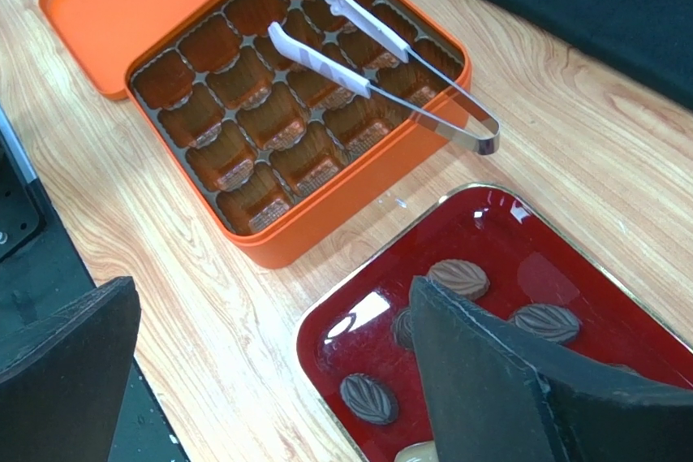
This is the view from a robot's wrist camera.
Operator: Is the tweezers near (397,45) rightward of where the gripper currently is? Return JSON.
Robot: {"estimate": true}
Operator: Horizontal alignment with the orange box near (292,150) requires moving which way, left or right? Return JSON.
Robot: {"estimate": "right"}
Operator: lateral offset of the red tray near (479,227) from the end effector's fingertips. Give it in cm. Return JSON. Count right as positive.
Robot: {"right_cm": 12.9}
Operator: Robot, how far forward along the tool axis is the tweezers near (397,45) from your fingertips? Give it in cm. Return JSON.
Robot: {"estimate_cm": 21.4}
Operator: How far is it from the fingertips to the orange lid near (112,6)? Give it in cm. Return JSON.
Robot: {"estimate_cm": 44.6}
